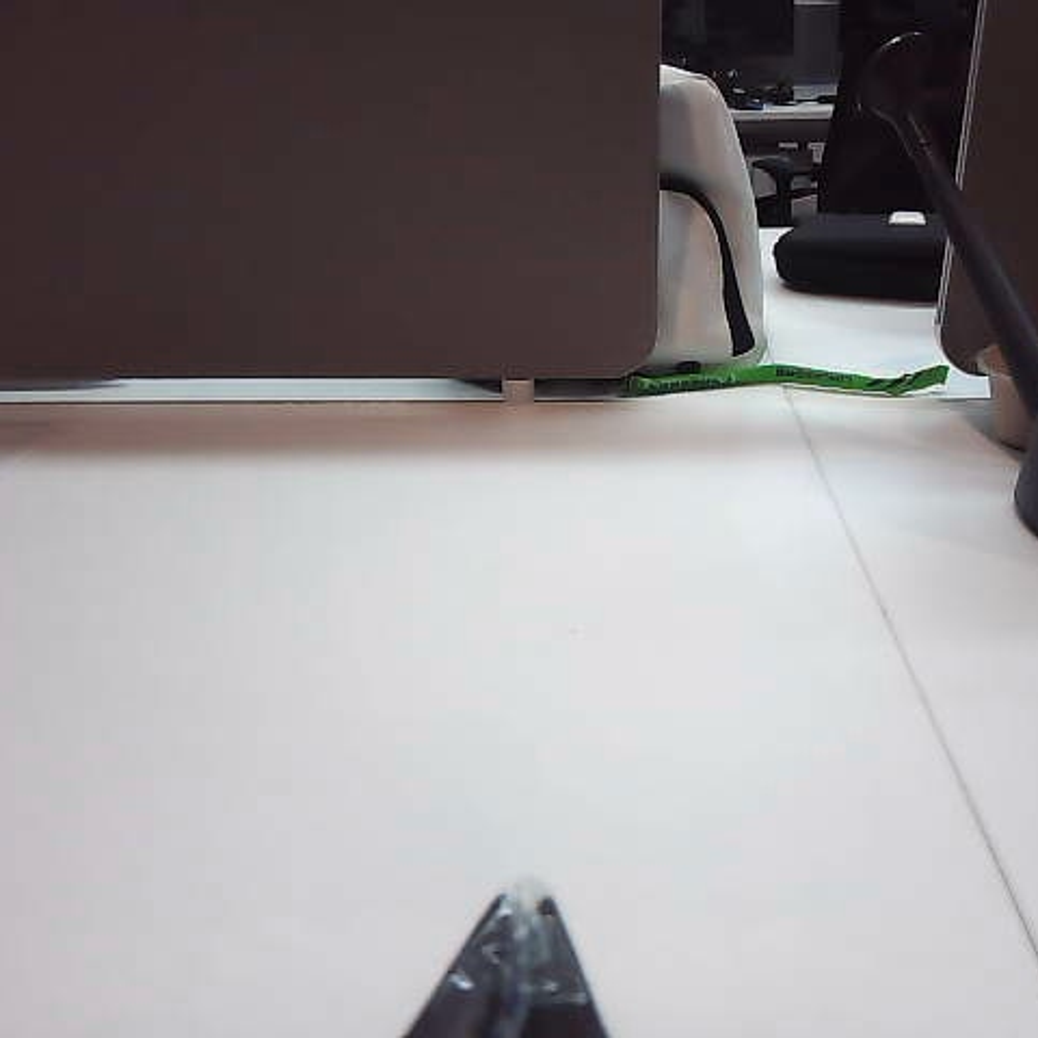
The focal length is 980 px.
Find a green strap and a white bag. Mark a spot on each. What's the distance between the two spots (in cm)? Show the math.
Green strap: at (764, 373), depth ~ 76.6 cm
White bag: at (706, 249), depth ~ 74.9 cm
Gap across the image ~ 10.3 cm
Depth gap = 76.6 - 74.9 = 1.7 cm
Straight-line distance = sqrt(gap across the image**2 + depth gap**2) = sqrt(10.3**2 + 1.7**2) = 10.4 cm
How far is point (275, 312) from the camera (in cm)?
68.4
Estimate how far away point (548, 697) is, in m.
0.40
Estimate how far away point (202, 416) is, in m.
0.69
